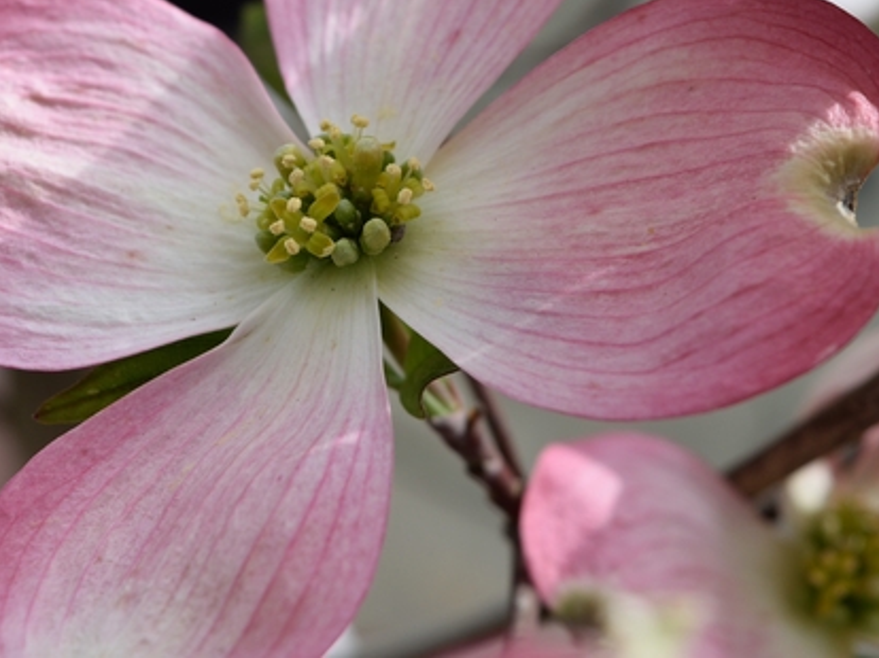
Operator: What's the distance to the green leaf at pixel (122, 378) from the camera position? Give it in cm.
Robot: 14.5 cm
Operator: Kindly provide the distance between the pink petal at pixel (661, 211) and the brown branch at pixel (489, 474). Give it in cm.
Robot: 3.1 cm
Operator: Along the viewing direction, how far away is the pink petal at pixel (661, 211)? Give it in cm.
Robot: 13.6 cm
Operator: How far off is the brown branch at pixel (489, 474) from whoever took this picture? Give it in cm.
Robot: 15.6 cm
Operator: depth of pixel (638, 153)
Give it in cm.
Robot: 13.8 cm
